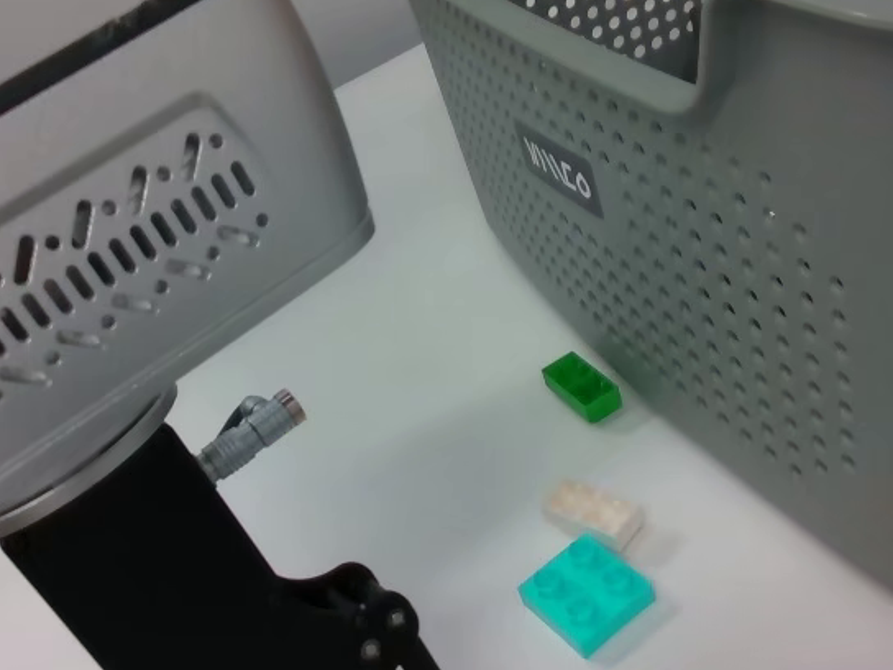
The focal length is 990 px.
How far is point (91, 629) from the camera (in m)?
0.20
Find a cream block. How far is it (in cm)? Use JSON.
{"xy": [596, 511], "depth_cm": 34.7}
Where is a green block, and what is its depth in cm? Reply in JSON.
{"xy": [581, 388], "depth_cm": 38.9}
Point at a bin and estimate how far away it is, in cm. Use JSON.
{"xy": [696, 255], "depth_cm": 27.6}
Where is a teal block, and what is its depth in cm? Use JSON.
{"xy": [585, 593], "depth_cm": 32.2}
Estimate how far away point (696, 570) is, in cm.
32.5
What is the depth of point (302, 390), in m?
0.47
